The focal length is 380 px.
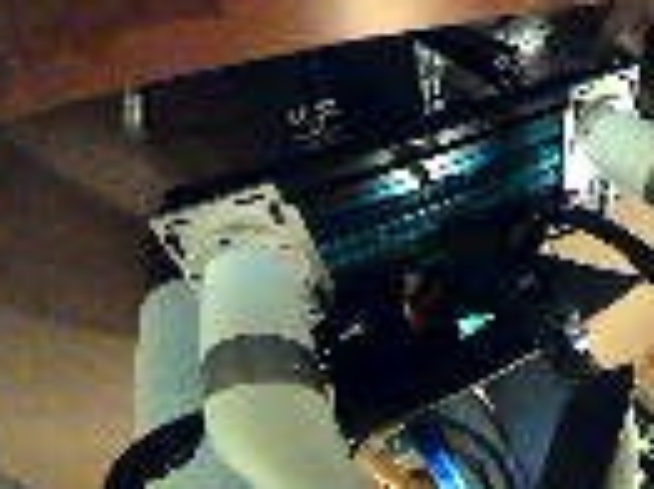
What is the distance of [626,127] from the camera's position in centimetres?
33.1

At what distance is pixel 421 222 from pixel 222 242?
0.211 m

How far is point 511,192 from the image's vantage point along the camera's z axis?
0.437 meters

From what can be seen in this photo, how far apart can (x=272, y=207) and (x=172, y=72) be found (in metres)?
0.167

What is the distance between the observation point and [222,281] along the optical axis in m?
0.363

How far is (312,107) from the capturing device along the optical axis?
38.2cm

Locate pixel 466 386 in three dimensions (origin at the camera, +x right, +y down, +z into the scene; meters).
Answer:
(0.117, 0.142, 0.361)

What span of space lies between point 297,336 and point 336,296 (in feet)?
0.522

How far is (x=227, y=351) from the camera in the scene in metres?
0.308

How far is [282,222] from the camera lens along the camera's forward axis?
0.396 meters

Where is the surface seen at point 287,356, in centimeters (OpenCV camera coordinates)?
(-3.3, 8.5, 31.3)

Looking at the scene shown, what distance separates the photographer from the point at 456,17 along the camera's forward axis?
0.784ft

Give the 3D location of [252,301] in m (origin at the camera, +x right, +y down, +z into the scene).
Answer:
(-0.061, 0.048, 0.339)

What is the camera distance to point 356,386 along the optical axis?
449 mm

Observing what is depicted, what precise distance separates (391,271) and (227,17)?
337 mm

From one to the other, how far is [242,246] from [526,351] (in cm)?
28.6

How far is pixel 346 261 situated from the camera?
1.493ft

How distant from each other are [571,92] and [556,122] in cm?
4.3
